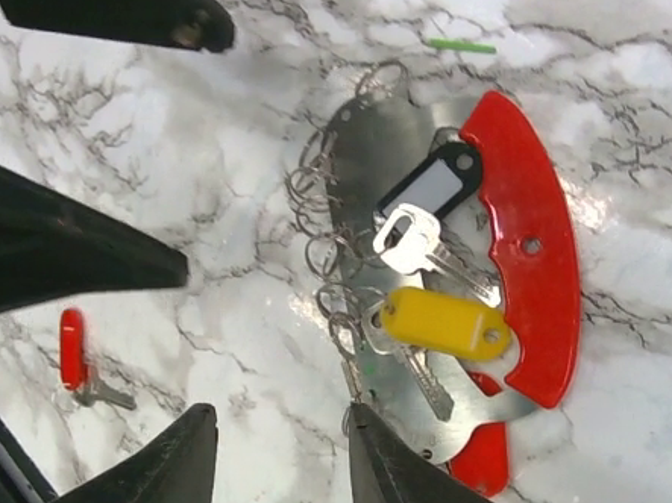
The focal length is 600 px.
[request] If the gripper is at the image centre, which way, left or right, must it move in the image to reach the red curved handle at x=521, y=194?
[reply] Right
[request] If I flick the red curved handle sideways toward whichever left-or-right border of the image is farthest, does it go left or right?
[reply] Left
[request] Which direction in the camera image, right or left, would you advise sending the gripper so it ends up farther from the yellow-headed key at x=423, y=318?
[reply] Left
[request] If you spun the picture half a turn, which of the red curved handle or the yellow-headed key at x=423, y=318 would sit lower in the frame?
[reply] The red curved handle
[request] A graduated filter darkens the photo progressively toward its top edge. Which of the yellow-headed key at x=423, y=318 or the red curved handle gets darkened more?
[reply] The red curved handle
